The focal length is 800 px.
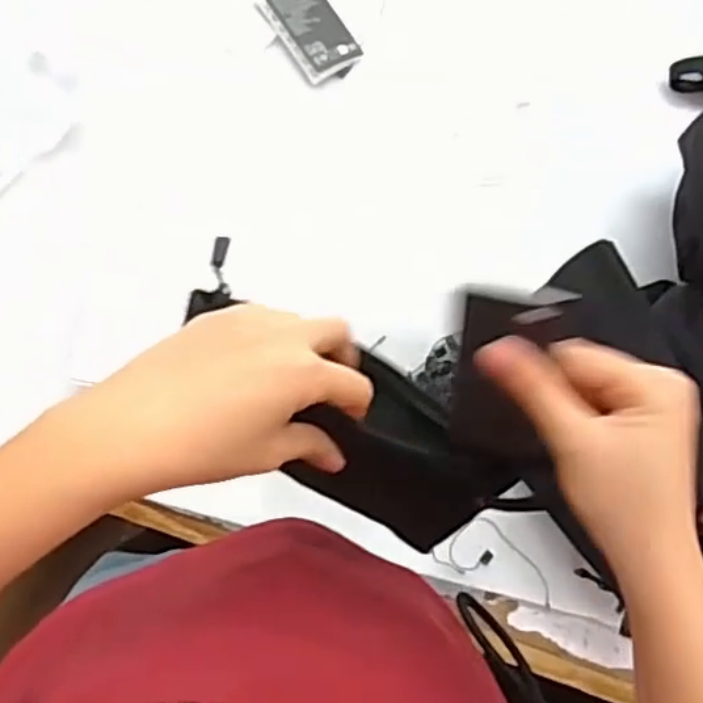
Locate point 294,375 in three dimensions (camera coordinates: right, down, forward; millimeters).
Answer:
(-23, 11, 342)

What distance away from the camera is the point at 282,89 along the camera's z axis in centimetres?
65.1

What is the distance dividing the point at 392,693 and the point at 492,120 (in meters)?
0.473

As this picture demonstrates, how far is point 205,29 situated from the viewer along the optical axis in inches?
25.57

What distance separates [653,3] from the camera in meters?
0.672

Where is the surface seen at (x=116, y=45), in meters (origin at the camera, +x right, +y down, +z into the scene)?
(-0.182, -0.239, 0.636)

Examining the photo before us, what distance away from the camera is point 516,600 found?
60.1cm

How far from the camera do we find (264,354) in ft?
1.139

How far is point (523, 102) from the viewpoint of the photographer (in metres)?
0.655

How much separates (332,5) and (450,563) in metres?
0.454

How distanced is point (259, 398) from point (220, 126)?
37.2 cm

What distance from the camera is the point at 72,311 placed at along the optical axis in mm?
668

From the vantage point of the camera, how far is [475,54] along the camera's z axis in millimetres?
662

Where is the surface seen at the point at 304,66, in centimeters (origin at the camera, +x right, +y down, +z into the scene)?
(-3.6, -22.8, 64.6)

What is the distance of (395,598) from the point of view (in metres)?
0.432

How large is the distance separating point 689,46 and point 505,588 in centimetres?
46.7
